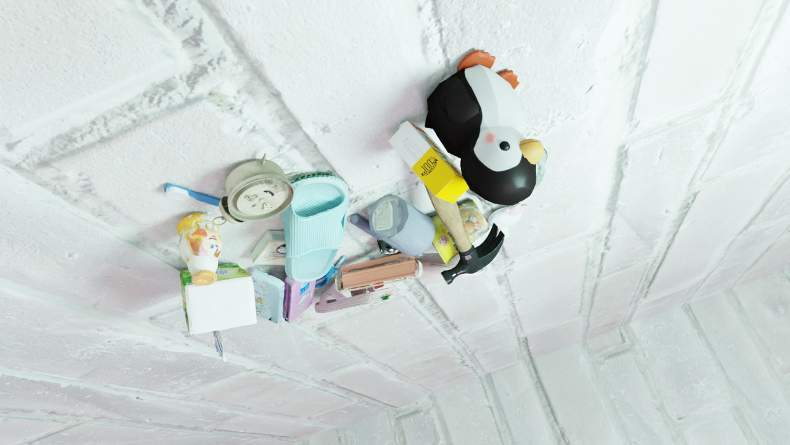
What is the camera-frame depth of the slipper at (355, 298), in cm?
120.2
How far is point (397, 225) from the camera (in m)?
0.97
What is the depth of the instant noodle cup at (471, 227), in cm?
107.7
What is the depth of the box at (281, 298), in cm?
115.3
